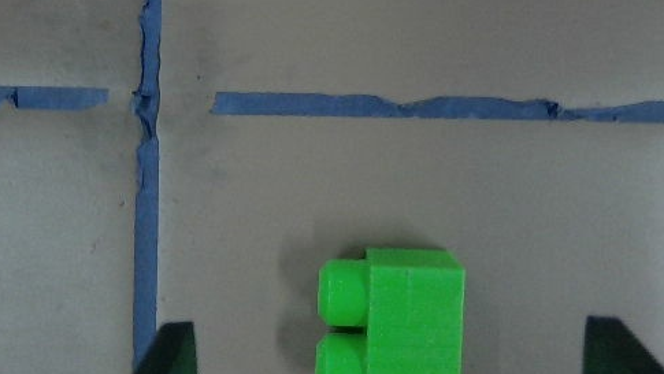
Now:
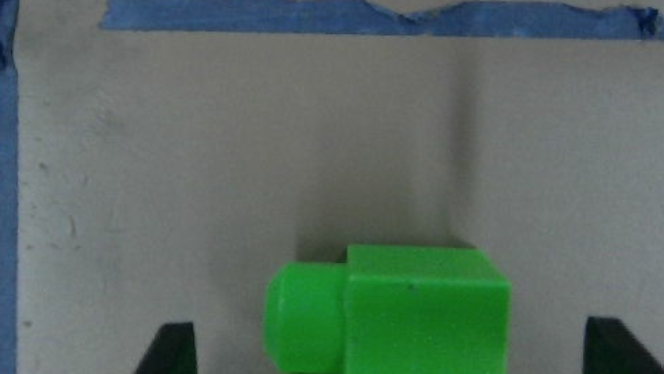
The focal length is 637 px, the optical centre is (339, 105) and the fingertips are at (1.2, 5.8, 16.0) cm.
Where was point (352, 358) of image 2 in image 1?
[372, 316]
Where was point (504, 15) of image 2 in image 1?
[463, 105]
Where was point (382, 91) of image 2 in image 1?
[387, 152]
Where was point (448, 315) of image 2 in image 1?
[428, 290]
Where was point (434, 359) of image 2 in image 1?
[420, 316]
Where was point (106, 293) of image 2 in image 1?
[213, 280]
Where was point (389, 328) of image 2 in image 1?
[394, 298]
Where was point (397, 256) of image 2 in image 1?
[397, 255]
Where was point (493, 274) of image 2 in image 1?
[456, 265]
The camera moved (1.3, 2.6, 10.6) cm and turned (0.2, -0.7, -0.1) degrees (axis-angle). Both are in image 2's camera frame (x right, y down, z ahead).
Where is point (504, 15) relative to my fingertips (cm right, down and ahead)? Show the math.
In image 1: (463, 105)
Lens distortion: small
Corrected for the turn = (463, 105) rotated by (-0.2, 0.7, 0.1) degrees = (471, 107)
Parallax in y = 107 − 15 = 92 px
Pixels from centre = 107 − 105 = 2 px
Depth = (focal length × move down − pixels from centre × move ahead) / parallax = (637 × 2.6 − 2 × 10.6) / 92 = (1656.2 − 21.2) / 92 = 1635 / 92 = 17.8 cm
Right of the camera = (x − centre x) × depth / focal length = (504 − 339) × 17.8 / 637 = 4.6 cm
Down from the camera = (y − centre y) × depth / focal length = (15 − 105) × 17.8 / 637 = -2.5 cm
From the fingertips = (right, down, depth) − fingertips = (4.6, -2.5, 17.8) − (1.2, 5.8, 16.0) = (3.4, -8.3, 1.8) cm
If I closed now, would that point be between the fingertips? no
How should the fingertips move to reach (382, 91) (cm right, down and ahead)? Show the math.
In image 1: (387, 152)
Lens distortion: small
Corrected for the turn = (387, 152) rotated by (-0.2, 0.7, 0.1) degrees = (395, 154)
Parallax in y = 154 − 91 = 63 px
Pixels from centre = 154 − 105 = 49 px
Depth = (focal length × move down − pixels from centre × move ahead) / parallax = (637 × 2.6 − 49 × 10.6) / 63 = (1656.2 − 519.4) / 63 = 1136.8 / 63 = 18.0 cm
Right of the camera = (x − centre x) × depth / focal length = (382 − 339) × 18.0 / 637 = 1.2 cm
Down from the camera = (y − centre y) × depth / focal length = (91 − 105) × 18.0 / 637 = -0.4 cm
From the fingertips = (right, down, depth) − fingertips = (1.2, -0.4, 18.0) − (1.2, 5.8, 16.0) = (0.0, -6.2, 2.0) cm
If I closed now, would that point be between the fingertips? no
